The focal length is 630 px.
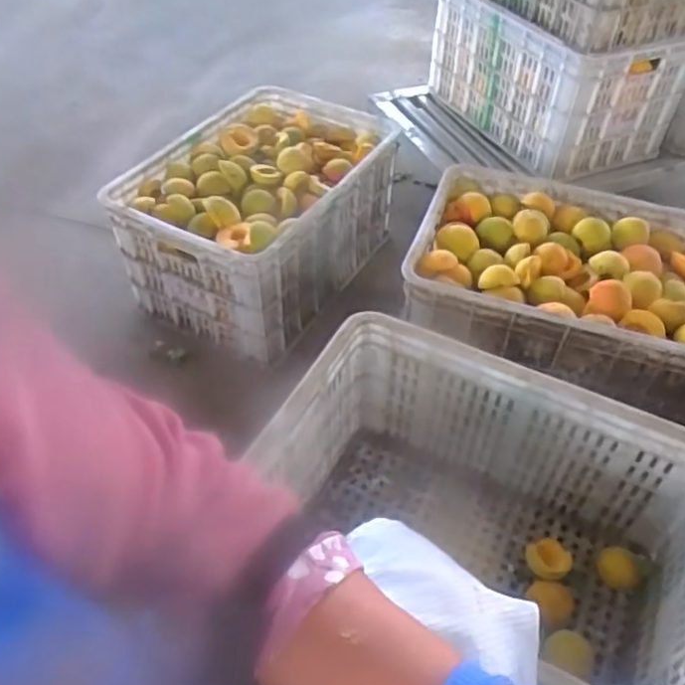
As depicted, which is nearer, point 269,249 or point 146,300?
point 269,249

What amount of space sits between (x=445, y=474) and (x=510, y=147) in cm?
79.1

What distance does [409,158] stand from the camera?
60.91 inches

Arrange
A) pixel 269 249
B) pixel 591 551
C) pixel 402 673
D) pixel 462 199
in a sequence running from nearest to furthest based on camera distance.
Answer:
pixel 402 673 → pixel 591 551 → pixel 269 249 → pixel 462 199

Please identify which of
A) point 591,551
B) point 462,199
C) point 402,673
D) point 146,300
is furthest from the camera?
point 146,300

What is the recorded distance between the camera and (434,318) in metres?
1.009

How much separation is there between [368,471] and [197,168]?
0.629 metres

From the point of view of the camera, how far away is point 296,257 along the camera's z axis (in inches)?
42.89

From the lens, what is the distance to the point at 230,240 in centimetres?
102.7

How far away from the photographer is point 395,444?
1054 millimetres

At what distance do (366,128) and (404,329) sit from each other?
0.539 meters

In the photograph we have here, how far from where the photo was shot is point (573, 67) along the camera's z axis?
1.354 metres

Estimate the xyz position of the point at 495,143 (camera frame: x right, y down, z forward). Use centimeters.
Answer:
(34.8, -45.2, 141.3)

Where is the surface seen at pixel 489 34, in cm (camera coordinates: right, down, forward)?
(32.6, -68.3, 137.3)

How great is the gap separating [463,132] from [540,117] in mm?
169

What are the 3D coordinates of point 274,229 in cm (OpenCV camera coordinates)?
(-11.0, -18.5, 102.2)

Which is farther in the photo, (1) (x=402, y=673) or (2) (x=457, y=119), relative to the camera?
(2) (x=457, y=119)

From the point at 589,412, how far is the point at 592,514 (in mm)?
171

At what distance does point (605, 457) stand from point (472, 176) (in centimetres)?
57.6

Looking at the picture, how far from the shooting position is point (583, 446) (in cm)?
84.9

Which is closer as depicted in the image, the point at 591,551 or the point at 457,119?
the point at 591,551

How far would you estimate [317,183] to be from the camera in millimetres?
1126

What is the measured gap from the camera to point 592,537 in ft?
2.868
